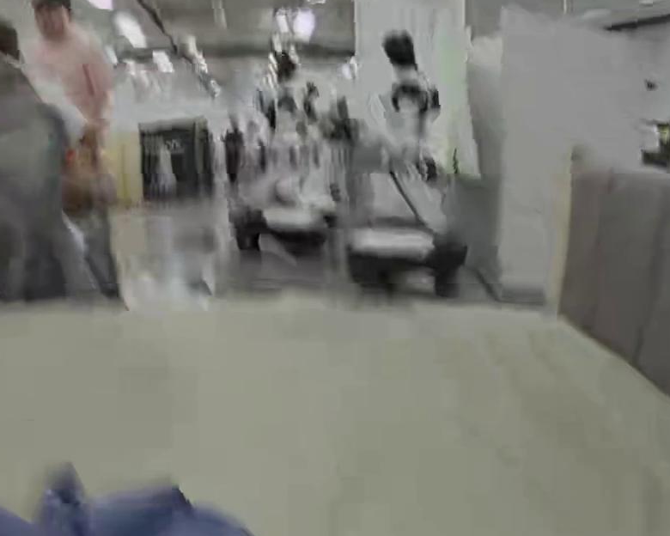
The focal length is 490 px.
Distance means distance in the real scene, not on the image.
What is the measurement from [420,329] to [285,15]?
734.1cm

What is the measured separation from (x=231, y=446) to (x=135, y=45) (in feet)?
26.155

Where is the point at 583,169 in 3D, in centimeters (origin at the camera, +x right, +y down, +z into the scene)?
(53.4, -23.2, 98.5)

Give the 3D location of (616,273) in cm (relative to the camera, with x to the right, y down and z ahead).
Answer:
(54.2, -1.9, 86.6)

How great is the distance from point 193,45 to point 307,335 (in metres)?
7.465

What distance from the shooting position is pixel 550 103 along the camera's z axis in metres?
2.818

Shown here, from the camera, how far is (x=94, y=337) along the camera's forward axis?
2.581 ft

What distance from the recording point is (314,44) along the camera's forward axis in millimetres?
7096

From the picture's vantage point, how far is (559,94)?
2803mm

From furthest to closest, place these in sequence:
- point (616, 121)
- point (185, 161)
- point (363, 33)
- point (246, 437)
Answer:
1. point (185, 161)
2. point (363, 33)
3. point (616, 121)
4. point (246, 437)

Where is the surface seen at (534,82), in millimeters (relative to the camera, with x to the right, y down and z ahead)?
(1229, -1160, 2786)

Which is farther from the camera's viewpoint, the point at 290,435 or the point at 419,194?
the point at 419,194

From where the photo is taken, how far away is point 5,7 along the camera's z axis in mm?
5553

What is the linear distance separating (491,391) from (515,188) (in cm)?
252.7

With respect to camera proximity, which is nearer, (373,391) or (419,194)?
(373,391)

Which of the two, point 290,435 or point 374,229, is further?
point 374,229

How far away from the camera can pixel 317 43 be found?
23.282 feet

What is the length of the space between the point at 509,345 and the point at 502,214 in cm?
229.6

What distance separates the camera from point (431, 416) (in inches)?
23.37

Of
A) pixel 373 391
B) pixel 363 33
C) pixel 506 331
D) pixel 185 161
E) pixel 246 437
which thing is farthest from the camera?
pixel 185 161

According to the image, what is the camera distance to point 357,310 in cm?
99.1

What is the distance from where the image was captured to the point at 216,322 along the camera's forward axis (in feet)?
2.873

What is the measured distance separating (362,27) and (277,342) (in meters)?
5.663
